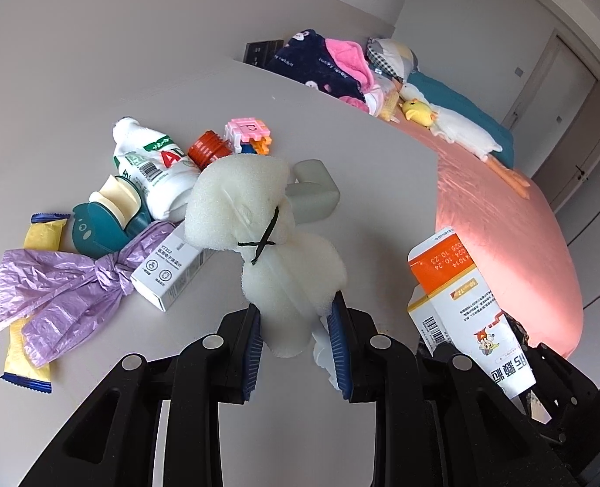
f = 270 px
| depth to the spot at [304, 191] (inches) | 9.0 |
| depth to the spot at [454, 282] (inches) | 5.4 |
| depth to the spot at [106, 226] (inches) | 6.2 |
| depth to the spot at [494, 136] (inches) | 55.4 |
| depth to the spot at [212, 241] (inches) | 3.5 |
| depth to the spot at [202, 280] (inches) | 7.4 |
